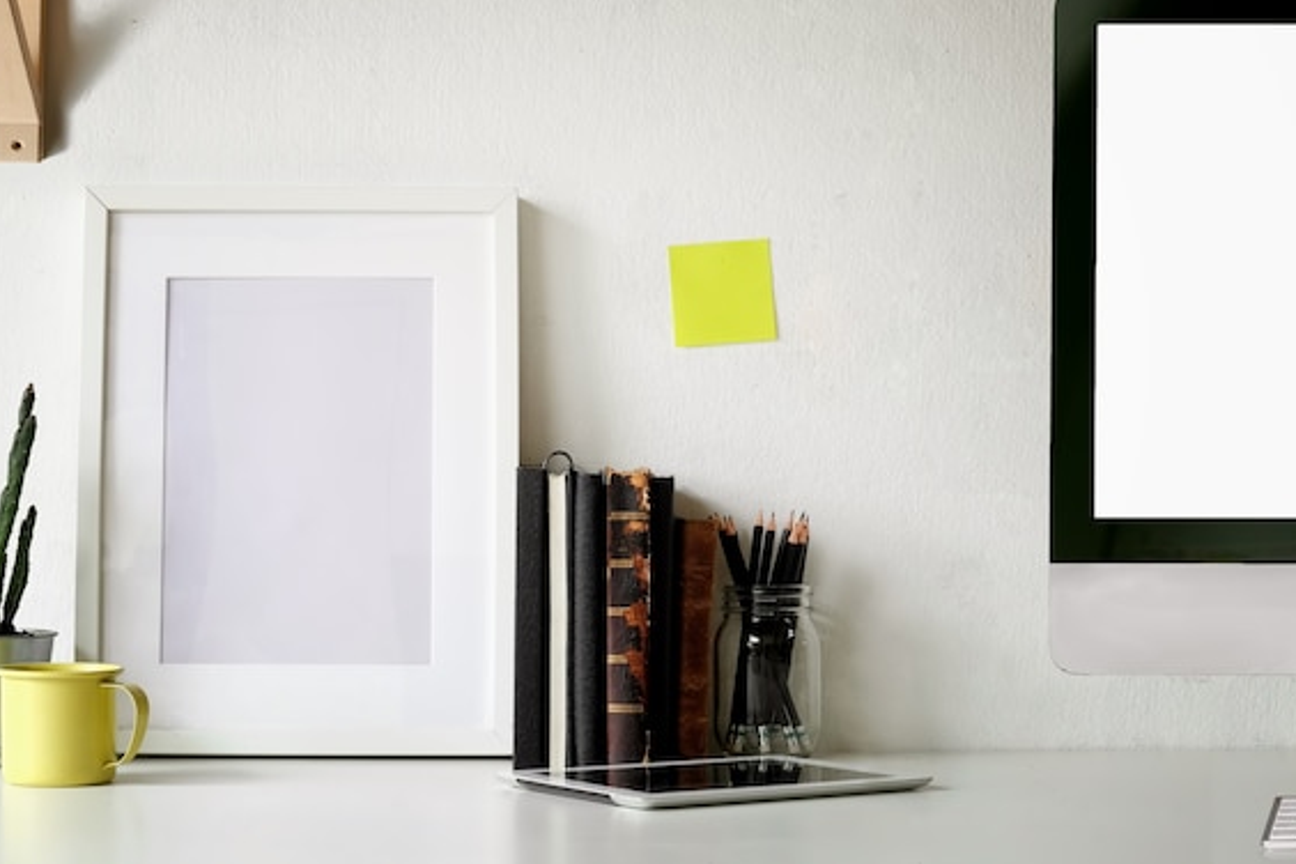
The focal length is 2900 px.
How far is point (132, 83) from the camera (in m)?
2.23
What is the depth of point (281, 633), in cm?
218.3
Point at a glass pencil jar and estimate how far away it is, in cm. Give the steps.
Location: (768, 672)
Edge pixels: (768, 584), (768, 752)
Size in pixels = 752 - 584 = 168 px
True size ≈ 12.5 cm
Depth = focal length × true size / size in pixels = 2900 × 12.5 / 168 = 215.8 cm
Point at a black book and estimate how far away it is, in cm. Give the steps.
Location: (531, 619)
Edge pixels: (531, 465), (531, 766)
Size in pixels = 766 - 465 = 301 px
True size ≈ 21.9 cm
Depth = focal length × true size / size in pixels = 2900 × 21.9 / 301 = 211.0 cm
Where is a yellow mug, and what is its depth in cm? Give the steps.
Location: (65, 722)
Edge pixels: (1, 731), (148, 713)
Size in pixels = √((148 - 1)² + (731 - 713)²) = 148 px
True size ≈ 10.2 cm
Depth = focal length × true size / size in pixels = 2900 × 10.2 / 148 = 199.9 cm
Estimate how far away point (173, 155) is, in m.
2.23
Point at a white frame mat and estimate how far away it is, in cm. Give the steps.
Location: (302, 467)
Edge pixels: (283, 191), (325, 752)
Size in pixels = √((325 - 283)² + (752 - 191)²) = 563 px
True size ≈ 42.6 cm
Depth = focal length × true size / size in pixels = 2900 × 42.6 / 563 = 219.4 cm
